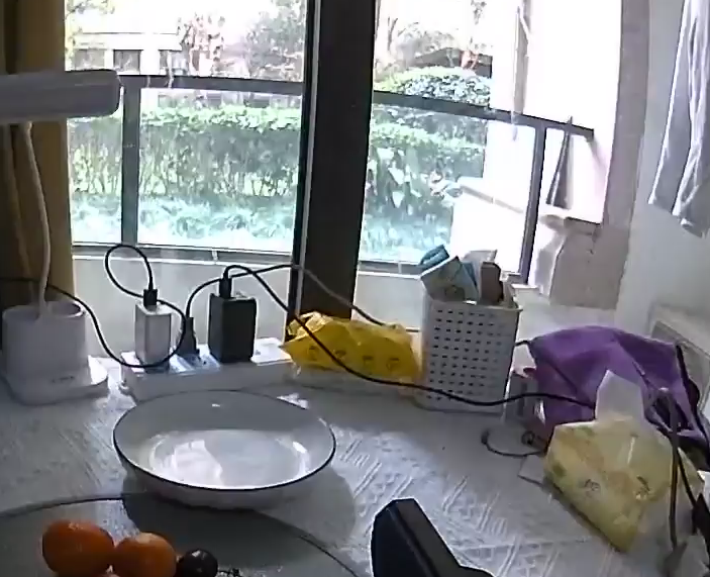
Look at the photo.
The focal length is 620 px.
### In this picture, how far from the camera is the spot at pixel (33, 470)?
I'd say 0.43 m.

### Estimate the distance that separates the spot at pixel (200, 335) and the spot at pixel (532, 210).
It's about 1.96 m.

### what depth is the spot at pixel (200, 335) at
Maybe 0.69 m.

